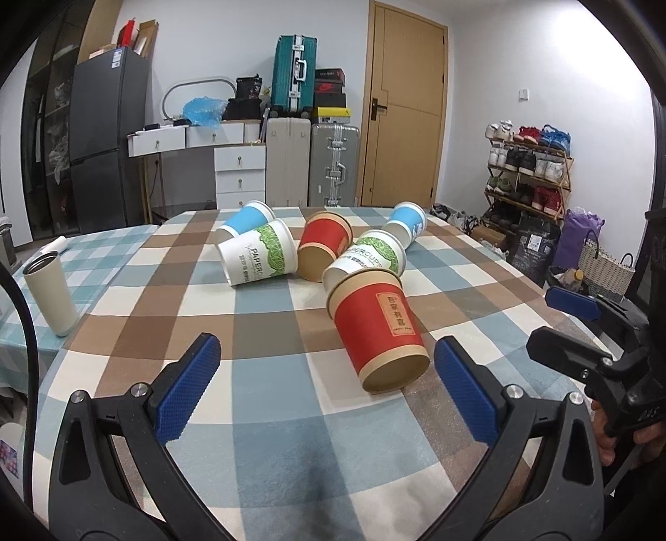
- Find the true width of the red cup seen at x=369, y=308. In meters, please.
- Looks like 0.057 metres.
- What's the 3D distance the red cup seen at x=369, y=308 to the shoe rack seen at x=537, y=181, in meters?
- Around 1.886 metres.
- Which lies at the greater depth: the red cup seen at x=369, y=308 or the shoe rack?
- The more distant is the shoe rack.
